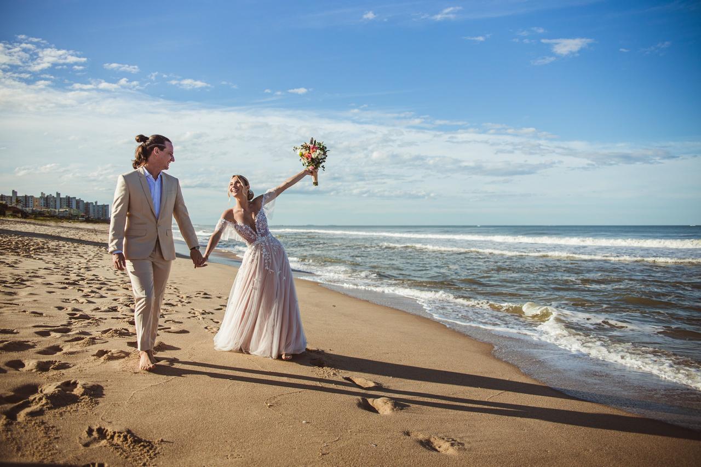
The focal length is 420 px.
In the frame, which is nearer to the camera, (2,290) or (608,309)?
(2,290)

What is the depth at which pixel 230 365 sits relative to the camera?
4.27 m

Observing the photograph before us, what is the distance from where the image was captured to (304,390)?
12.4 ft

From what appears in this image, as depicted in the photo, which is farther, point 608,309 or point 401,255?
point 401,255

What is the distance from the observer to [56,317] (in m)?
5.28

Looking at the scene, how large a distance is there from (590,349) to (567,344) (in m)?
0.35

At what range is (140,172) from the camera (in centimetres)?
403

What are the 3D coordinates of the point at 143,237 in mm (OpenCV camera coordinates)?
(-1973, 42, 3994)

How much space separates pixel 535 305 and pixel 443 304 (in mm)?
1856

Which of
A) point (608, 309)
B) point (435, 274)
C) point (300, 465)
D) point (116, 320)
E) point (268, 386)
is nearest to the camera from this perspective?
point (300, 465)

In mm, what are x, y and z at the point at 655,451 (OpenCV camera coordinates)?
(2285, 1639, 3139)

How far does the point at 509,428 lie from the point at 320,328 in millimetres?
3562

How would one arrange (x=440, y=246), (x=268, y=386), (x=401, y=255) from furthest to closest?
1. (x=440, y=246)
2. (x=401, y=255)
3. (x=268, y=386)

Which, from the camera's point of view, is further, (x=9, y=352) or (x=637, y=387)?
(x=637, y=387)

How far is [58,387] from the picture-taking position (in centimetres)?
321

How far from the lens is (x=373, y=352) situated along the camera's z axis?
17.5 feet

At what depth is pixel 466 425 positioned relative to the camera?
3.33 metres

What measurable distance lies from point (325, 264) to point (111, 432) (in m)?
15.4

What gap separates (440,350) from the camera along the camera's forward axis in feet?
18.8

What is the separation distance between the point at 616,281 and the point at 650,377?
8.81 metres

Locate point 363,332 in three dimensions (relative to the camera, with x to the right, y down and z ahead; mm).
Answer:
(196, 1511, 6379)

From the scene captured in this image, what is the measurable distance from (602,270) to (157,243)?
15.9m

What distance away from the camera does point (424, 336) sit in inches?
253
